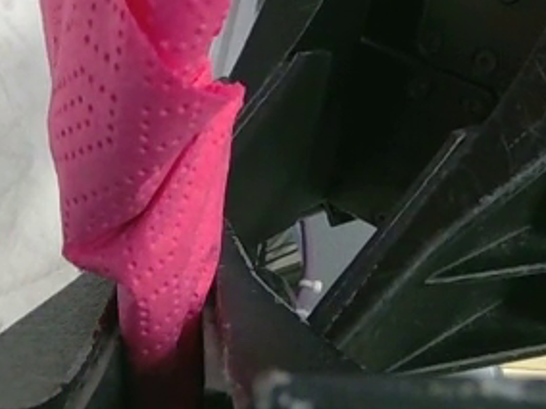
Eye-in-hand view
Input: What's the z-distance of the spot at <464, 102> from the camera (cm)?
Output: It's roughly 19.1 cm from the lens.
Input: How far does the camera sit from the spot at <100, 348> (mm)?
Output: The camera is 85 mm from the spot at <100, 348>.
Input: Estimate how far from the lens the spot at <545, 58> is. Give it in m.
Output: 0.153 m or so.
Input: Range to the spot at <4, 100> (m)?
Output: 0.351 m.
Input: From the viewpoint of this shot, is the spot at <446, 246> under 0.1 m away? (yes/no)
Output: No.
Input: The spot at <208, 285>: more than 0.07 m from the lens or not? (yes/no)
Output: Yes.
